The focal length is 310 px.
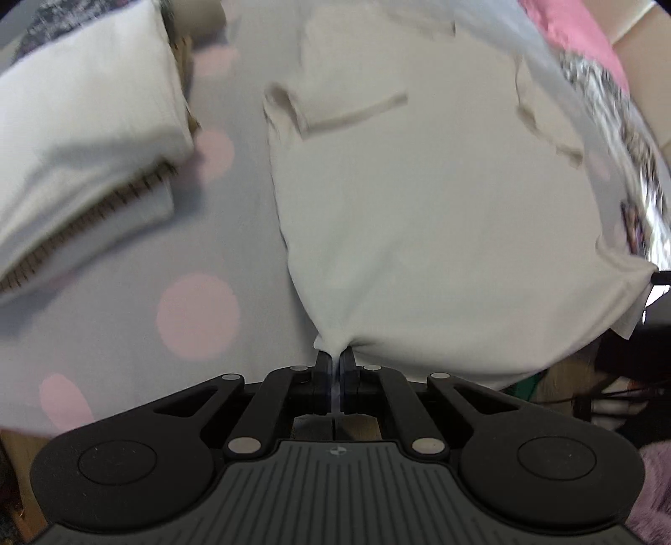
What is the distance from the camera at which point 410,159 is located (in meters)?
0.293

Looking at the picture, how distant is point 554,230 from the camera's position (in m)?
0.324

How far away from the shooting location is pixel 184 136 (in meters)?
0.169

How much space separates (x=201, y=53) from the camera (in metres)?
0.274

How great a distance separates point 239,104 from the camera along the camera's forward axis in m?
0.270

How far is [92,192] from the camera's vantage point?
6.19 inches

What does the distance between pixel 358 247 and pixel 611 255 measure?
1.327 ft

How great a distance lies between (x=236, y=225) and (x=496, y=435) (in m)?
0.242

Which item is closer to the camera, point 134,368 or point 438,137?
point 134,368

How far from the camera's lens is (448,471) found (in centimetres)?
5.3

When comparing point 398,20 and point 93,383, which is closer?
point 93,383

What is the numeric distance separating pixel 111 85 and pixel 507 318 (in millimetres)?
389

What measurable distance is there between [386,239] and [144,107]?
21.8 centimetres

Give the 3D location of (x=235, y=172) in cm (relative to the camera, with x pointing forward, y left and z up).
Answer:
(25.9, 9.3, 9.8)

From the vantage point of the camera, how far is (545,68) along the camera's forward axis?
0.446m

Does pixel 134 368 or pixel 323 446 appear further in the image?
pixel 134 368

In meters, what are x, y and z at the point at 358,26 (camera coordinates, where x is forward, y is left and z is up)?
(0.330, -0.025, 0.355)

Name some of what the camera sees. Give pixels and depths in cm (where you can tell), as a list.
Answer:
- pink cloth [575,37]
- white T-shirt [419,209]: 28.3 cm
